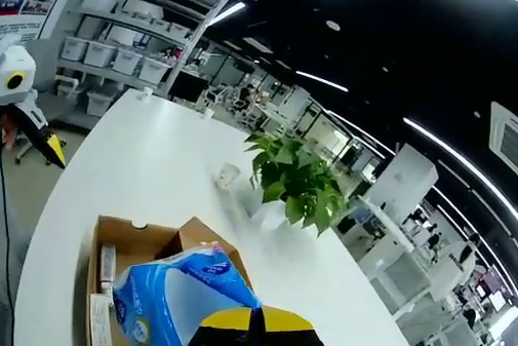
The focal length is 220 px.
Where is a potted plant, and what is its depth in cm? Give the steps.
Position in the image: (292, 175)
Edge pixels: (273, 201), (313, 152)
Size in the image = √((313 − 273)² + (201 − 152)²) = 63 px
Real size ≈ 18.0 cm
Distance = focal length × real size ÷ size in the image = 220 × 18.0 ÷ 63 = 62.9 cm
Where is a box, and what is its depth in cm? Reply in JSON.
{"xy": [140, 244], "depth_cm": 35.9}
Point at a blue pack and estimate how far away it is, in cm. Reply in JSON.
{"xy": [165, 296], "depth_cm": 11.8}
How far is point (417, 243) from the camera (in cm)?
411.8
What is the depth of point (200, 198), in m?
0.66
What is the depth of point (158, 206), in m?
0.52
